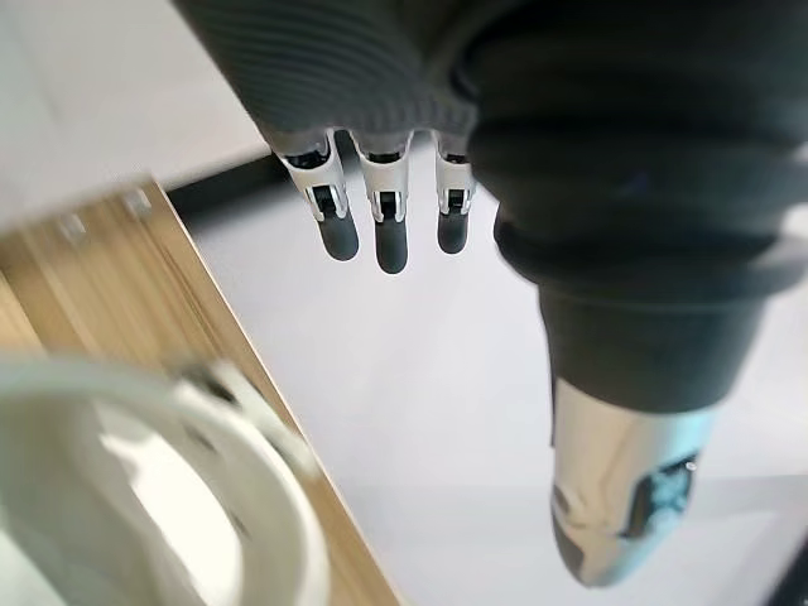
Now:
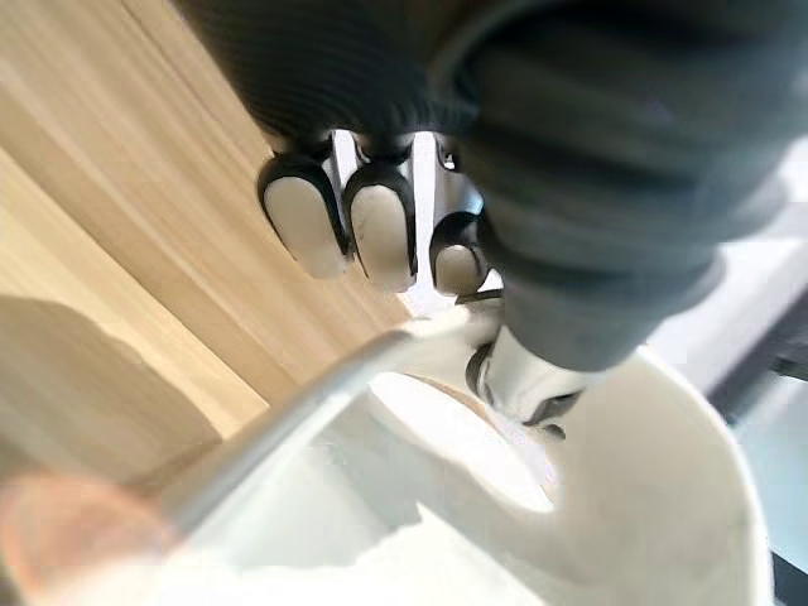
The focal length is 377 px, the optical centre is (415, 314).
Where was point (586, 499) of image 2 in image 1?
out of view
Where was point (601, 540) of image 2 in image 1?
out of view
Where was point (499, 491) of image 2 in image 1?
out of view
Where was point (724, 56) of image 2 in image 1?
on the gripper
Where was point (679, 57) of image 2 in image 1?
on the gripper
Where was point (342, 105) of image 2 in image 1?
on the gripper
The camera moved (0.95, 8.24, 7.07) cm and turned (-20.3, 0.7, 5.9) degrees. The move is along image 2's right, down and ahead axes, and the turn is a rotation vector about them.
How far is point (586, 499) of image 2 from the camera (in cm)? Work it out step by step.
Same point in image 1: out of view, so can't triangulate
Depth ≈ 15.6 cm
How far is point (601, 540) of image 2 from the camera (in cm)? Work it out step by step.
Same point in image 1: out of view, so can't triangulate
Depth ≈ 16.7 cm
